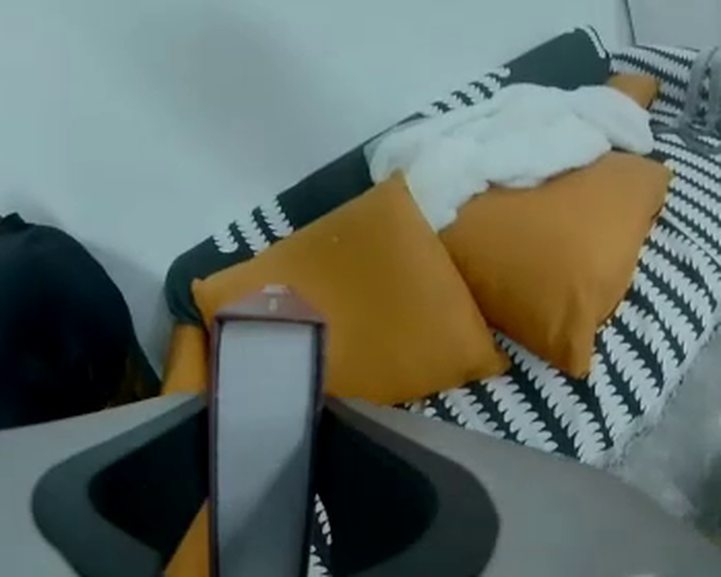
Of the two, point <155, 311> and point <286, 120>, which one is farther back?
Point <155, 311>.

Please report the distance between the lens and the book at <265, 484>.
3.7 inches.

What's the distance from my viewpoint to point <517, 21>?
26.4 inches.

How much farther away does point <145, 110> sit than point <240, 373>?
14.4 inches.

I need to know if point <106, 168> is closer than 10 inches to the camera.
No.

